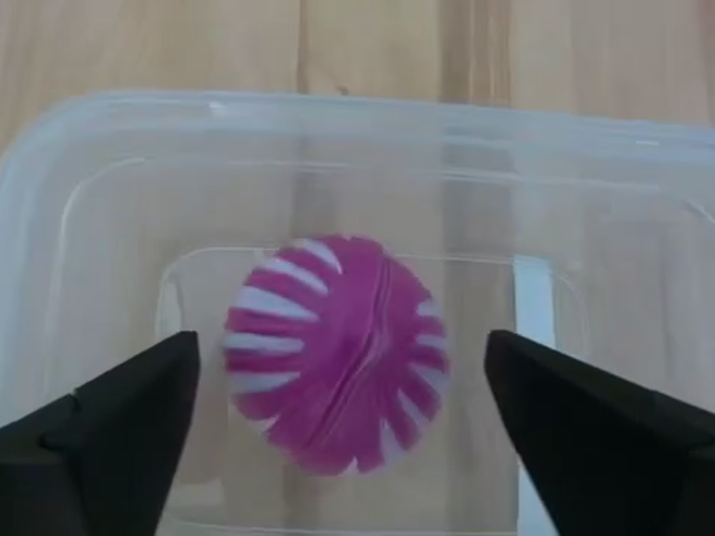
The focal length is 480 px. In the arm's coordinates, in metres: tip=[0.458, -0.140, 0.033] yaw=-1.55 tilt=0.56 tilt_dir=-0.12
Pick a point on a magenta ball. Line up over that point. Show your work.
Magenta ball: pixel (335, 371)
Where the gripper would land: (348, 356)
Offset right in the image ≈ -0.003 m
Offset up in the image ≈ -0.004 m
Image right, in the arm's axes = (cos(yaw), sin(yaw)) = (cos(-1.55), sin(-1.55)) = (0.021, -1.000)
Image up, in the arm's axes = (-sin(yaw), cos(yaw)) = (1.000, 0.021)
Move = offset right × image right + offset up × image up = -0.003 × (0.021, -1.000) + (-0.004) × (1.000, 0.021) = (-0.004, 0.003) m
Target = tip + move = (0.458, -0.140) + (-0.004, 0.003) = (0.454, -0.137) m
Length of the move = √((-0.004)² + 0.003²) = 0.005 m
Already lined up (within 0.02 m)? 0.005 < 0.02, so yes
